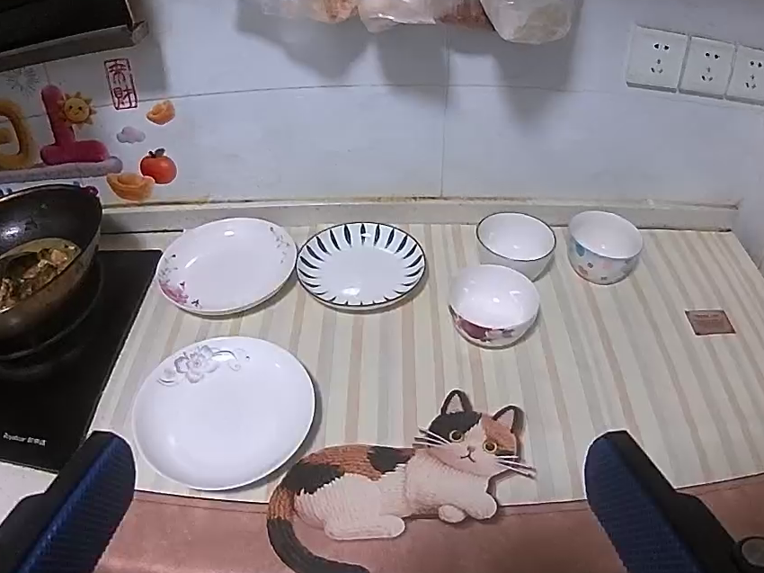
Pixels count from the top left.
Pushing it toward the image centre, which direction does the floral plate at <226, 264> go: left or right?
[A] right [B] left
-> [A] right
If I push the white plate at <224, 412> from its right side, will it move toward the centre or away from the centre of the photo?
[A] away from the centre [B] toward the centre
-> [A] away from the centre
